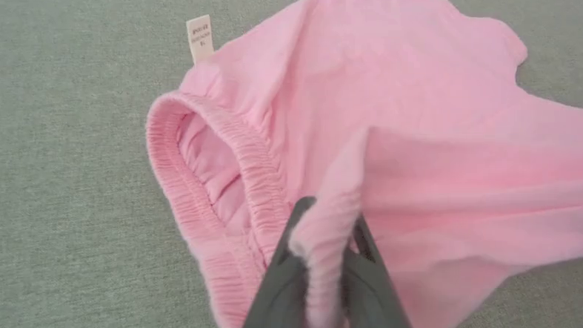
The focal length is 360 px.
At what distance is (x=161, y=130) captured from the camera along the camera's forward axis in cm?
20.4

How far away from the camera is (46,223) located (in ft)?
0.649

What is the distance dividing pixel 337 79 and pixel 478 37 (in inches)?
6.26

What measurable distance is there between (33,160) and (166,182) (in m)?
0.080

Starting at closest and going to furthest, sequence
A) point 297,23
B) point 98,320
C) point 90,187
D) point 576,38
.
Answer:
point 98,320, point 90,187, point 297,23, point 576,38

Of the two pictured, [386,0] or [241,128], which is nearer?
[241,128]

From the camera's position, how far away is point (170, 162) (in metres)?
0.203

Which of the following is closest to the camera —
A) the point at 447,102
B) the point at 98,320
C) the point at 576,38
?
the point at 98,320

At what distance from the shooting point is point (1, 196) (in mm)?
205

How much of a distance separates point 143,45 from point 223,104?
4.26 inches

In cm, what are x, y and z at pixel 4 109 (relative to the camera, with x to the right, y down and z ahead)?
(-17.2, -3.3, 23.6)

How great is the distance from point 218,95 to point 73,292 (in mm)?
119

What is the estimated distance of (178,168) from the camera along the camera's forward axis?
202 mm

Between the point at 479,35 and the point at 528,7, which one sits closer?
the point at 479,35

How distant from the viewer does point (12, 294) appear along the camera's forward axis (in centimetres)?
18.1

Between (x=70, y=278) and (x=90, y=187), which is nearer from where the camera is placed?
(x=70, y=278)

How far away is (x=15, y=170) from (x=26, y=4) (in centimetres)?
17.0

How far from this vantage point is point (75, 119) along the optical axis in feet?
0.769

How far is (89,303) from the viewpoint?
0.181 metres

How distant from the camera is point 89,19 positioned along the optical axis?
11.63 inches

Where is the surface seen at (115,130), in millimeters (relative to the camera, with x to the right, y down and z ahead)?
(-104, -20, 232)

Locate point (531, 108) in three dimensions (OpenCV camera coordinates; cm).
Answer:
(18.2, -4.1, 25.7)

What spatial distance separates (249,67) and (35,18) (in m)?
0.178
